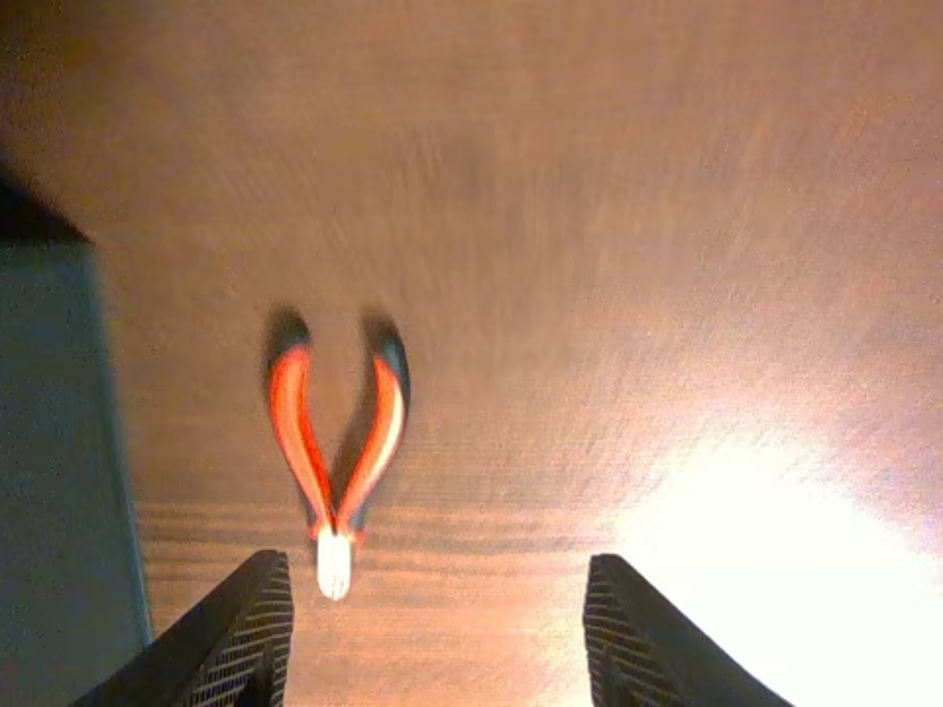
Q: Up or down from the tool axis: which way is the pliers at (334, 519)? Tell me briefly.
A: Move down.
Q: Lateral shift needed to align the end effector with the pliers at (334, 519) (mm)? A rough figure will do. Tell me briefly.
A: Around 41 mm left.
